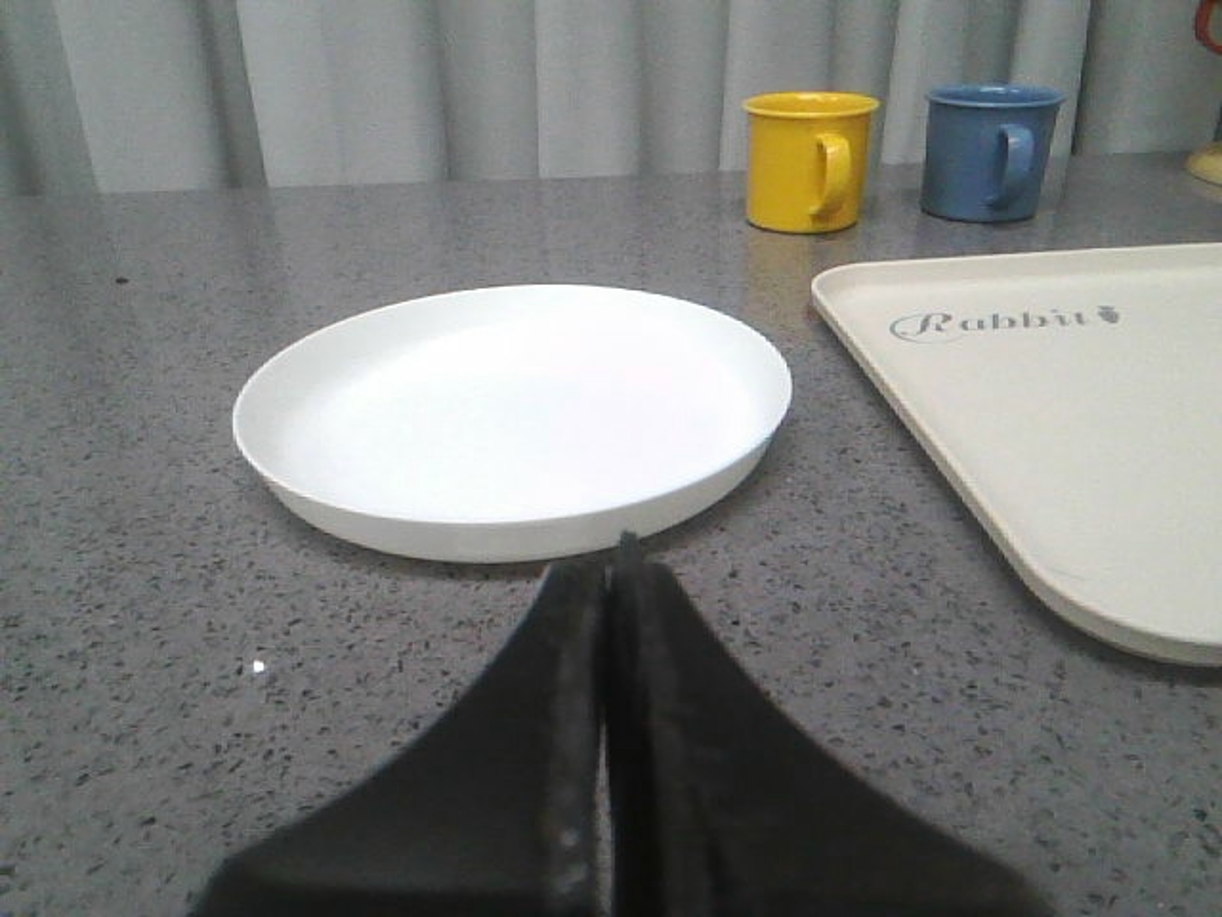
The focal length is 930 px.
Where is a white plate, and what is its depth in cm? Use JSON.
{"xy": [503, 421], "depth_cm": 33.6}
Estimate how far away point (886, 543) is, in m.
0.262
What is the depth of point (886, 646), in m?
0.224
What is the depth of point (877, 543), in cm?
26.2
